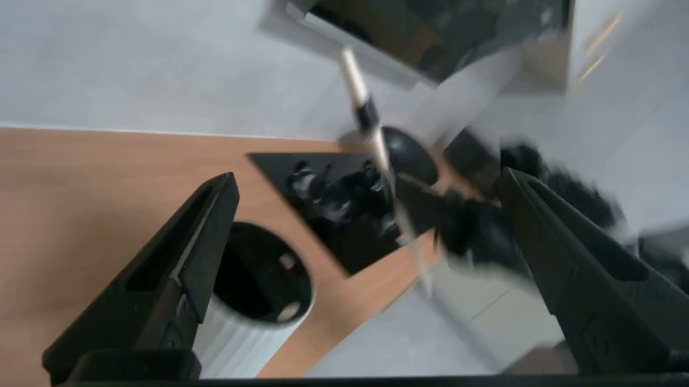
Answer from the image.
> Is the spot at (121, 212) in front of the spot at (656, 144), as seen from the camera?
yes
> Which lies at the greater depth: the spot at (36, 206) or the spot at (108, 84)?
My answer is the spot at (108, 84).
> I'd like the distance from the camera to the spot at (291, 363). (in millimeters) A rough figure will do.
About 555 mm from the camera.
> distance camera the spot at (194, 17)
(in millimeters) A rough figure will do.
Approximately 616 mm.
